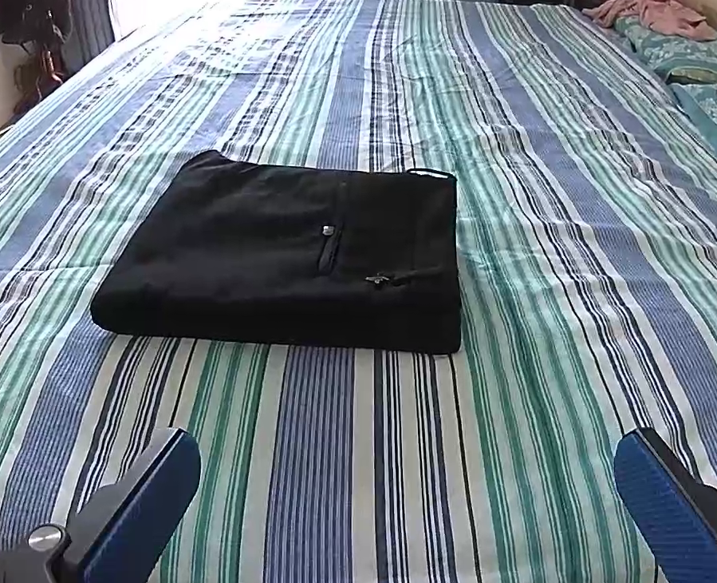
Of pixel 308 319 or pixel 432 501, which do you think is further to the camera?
pixel 308 319

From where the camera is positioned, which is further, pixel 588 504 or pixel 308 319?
pixel 308 319

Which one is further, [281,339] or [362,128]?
[362,128]

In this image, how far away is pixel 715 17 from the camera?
107.1 cm

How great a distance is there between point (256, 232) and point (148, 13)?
3.263 metres

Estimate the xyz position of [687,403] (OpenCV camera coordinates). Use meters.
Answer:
(0.282, 0.098, 0.348)

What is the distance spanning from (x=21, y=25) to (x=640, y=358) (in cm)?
283.0

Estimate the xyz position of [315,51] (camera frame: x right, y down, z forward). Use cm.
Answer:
(-10.9, -55.5, 104.6)

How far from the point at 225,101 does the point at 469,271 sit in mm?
579

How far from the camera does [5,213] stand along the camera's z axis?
0.581 metres

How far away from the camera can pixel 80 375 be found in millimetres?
374

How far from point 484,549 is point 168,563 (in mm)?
202

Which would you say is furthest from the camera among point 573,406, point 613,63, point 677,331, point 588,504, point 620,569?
point 613,63

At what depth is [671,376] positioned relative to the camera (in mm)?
372

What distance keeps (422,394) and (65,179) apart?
61.5 cm

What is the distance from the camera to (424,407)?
0.358 meters

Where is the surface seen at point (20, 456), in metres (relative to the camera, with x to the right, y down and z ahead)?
(-0.274, 0.130, 0.310)

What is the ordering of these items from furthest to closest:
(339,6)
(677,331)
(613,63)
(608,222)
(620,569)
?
(339,6), (613,63), (608,222), (677,331), (620,569)

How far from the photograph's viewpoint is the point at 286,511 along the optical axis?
0.972 feet

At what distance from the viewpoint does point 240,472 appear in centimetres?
31.7

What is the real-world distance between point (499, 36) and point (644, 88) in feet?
1.538

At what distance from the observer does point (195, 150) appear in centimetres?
67.6

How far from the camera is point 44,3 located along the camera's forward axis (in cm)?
177.7
